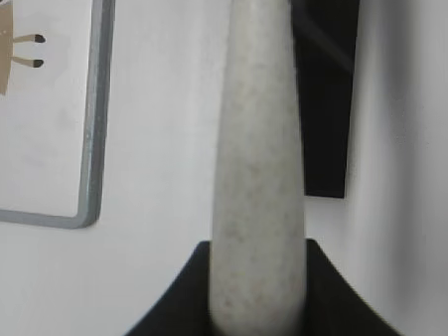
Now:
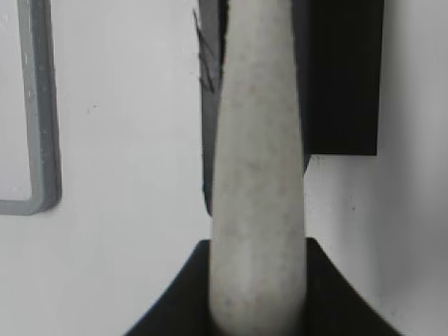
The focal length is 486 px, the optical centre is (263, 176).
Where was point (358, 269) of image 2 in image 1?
hidden
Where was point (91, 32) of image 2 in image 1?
[139, 95]
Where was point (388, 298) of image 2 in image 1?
hidden
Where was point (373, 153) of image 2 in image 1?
[341, 196]
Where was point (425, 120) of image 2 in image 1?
[379, 175]
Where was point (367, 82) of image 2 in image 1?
[337, 144]
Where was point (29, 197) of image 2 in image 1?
[75, 214]
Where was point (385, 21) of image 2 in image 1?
[352, 103]
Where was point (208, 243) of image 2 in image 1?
on the gripper
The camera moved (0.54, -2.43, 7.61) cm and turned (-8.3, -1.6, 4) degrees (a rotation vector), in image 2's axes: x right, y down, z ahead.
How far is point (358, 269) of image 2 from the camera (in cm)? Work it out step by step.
Match in image 1: hidden, so can't triangulate
Depth ~ 24.1 cm
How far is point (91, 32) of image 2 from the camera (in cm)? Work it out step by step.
Match in image 1: (139, 95)
Lens distortion: small
With the camera's turn undone = (139, 95) rotated by (8.3, 1.6, -4) degrees = (141, 30)
Parallax in x = 141 - 91 = 50 px
Pixels from centre = 141 - 263 = -122 px
Depth = (focal length * move right - pixels from centre * move ahead) / parallax = (486 * 0.54 - (-122) * 7.61) / 50 = (262.44 - (-928.42)) / 50 = 1190.86 / 50 = 23.8 cm
